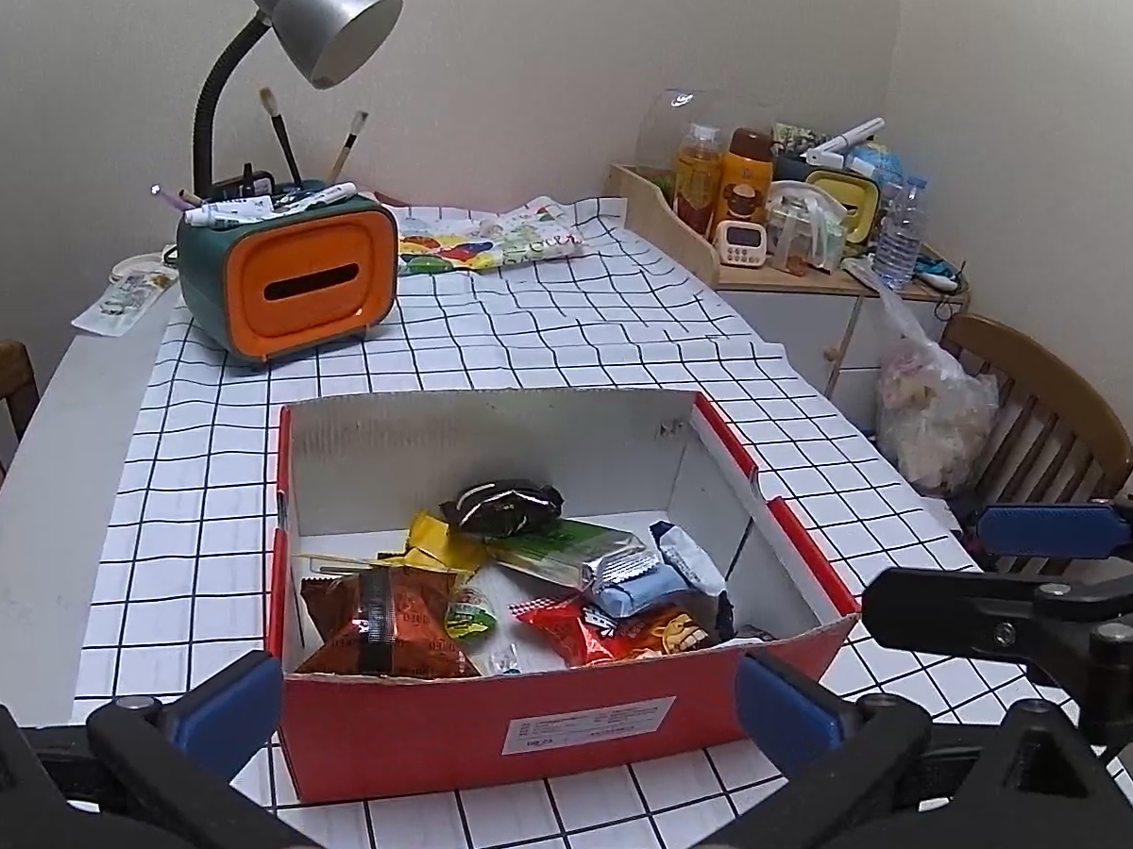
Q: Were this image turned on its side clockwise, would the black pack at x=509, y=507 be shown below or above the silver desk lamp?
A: below
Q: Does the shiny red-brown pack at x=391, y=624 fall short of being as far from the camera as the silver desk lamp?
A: yes
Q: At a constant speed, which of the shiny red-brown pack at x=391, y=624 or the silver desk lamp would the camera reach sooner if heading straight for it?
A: the shiny red-brown pack
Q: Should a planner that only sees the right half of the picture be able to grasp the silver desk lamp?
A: no
